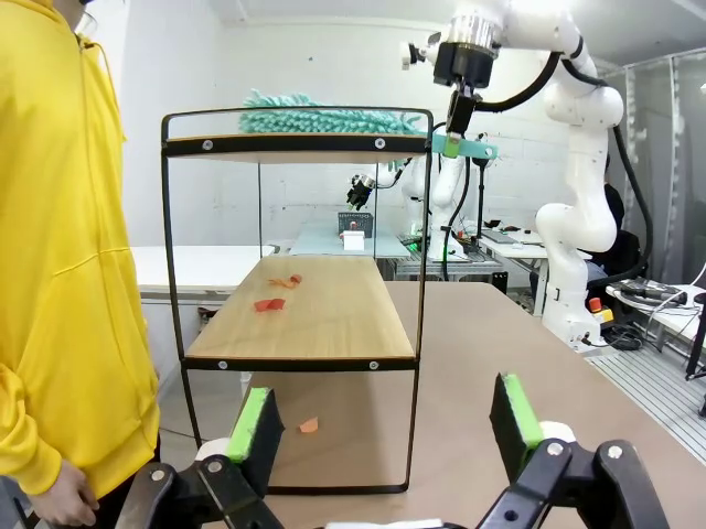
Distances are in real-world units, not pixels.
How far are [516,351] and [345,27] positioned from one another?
11.705 feet

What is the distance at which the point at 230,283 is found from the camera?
1.026 m

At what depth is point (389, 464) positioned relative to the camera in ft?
1.367

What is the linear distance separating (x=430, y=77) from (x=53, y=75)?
3.669m

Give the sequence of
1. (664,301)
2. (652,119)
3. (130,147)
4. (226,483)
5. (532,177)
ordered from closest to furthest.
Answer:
(226,483) < (664,301) < (130,147) < (652,119) < (532,177)

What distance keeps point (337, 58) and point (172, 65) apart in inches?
66.32

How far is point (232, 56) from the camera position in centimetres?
313.5

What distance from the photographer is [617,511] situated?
7.5 centimetres

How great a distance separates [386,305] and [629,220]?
11.393 feet

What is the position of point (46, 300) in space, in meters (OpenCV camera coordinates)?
(-0.337, 0.016, 0.334)

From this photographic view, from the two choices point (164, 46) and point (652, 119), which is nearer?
point (164, 46)

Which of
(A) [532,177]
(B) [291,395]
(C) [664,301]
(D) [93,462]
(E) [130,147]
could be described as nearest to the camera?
(D) [93,462]

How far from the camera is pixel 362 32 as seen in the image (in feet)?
10.522

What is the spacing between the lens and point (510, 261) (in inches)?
80.61

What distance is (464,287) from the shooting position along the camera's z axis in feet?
3.611

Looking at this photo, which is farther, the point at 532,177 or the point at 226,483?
the point at 532,177

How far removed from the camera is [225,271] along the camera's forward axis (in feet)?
3.919

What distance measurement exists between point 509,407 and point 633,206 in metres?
3.668

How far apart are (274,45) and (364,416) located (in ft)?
11.989

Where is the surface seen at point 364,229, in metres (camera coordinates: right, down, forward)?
(0.017, -0.301, 2.155)

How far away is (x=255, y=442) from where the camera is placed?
0.115 m

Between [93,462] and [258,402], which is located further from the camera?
[93,462]

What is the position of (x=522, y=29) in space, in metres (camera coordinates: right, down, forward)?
(0.252, -0.402, 0.501)
